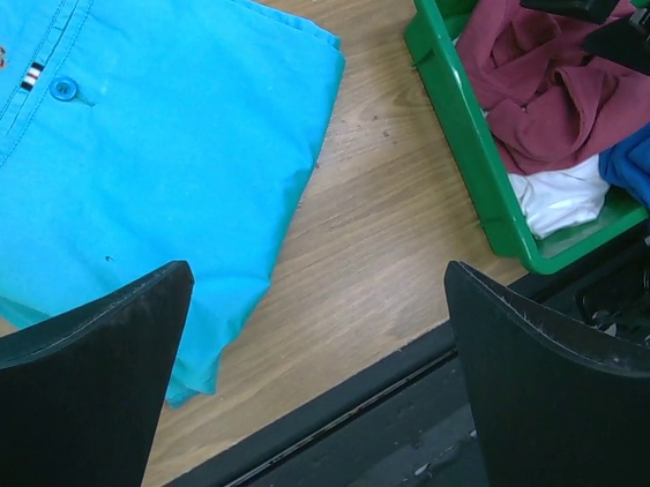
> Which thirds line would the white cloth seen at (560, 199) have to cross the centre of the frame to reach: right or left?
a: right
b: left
b
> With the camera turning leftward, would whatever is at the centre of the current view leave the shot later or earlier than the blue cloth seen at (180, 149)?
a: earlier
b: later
a
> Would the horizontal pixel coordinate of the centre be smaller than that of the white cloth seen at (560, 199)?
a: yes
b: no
a
